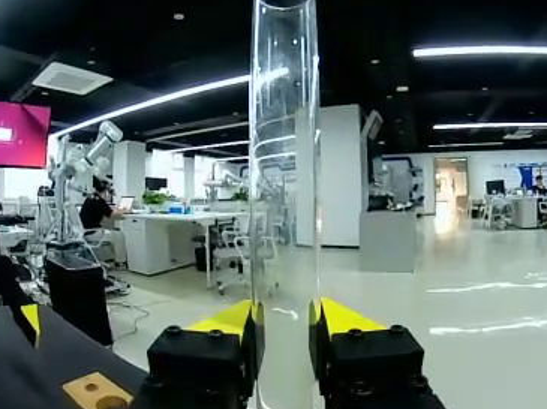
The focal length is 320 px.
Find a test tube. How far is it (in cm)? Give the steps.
Location: (282, 111)
Opposite edges: (249, 242), (318, 242)
Span in pixels = 318 - 249 = 69 px
Actual span ≈ 2.2 cm
Depth = focal length * actual span / span in pixels = 320 * 2.2 / 69 = 10.2 cm
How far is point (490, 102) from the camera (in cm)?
453.1
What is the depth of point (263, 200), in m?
0.102
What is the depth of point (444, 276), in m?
3.129
